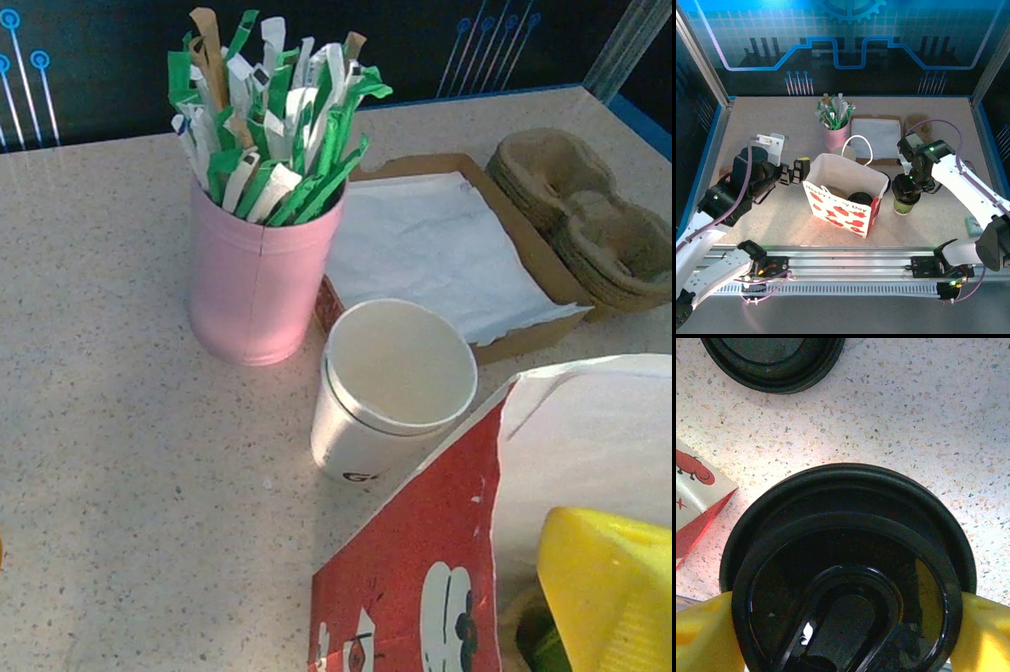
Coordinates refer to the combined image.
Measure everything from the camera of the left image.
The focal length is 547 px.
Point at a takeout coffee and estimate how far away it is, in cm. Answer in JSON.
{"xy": [392, 386], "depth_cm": 38.5}
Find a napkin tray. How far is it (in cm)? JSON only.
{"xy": [434, 245], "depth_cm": 50.9}
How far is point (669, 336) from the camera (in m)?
0.518
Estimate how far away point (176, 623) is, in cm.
33.6
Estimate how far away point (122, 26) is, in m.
0.532
